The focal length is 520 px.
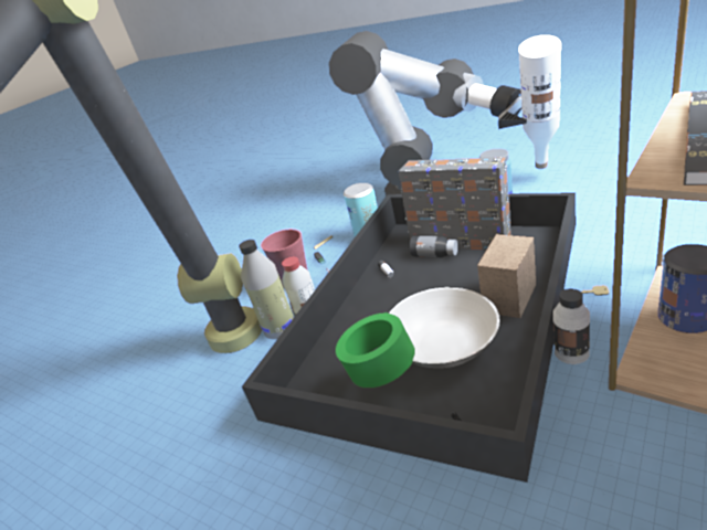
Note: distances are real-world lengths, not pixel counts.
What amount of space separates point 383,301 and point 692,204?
0.635 metres

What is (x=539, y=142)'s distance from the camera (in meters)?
1.159

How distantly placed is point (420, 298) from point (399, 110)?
0.515 meters

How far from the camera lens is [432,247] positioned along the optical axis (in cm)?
104.4

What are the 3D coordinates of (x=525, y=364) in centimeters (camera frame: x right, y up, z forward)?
(25.4, -14.8, 77.5)

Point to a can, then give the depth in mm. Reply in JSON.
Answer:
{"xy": [359, 204], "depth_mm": 1132}

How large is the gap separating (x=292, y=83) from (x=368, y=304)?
2.109 metres

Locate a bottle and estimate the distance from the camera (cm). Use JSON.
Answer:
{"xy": [432, 246], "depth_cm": 104.4}

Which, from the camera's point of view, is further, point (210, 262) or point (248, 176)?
point (248, 176)

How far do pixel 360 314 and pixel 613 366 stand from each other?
435mm

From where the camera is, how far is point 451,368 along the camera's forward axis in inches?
31.63

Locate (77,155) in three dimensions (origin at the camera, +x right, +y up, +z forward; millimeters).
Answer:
(-1329, 530, 2530)

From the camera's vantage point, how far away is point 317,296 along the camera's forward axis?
36.40 inches

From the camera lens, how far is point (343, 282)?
3.300 ft

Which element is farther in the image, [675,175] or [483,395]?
[483,395]

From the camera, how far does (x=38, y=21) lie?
0.596 metres

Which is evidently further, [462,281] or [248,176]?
[248,176]

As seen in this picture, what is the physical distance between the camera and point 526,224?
1087mm

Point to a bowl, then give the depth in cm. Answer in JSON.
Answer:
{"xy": [447, 326], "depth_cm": 87.9}

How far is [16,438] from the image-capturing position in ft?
2.952
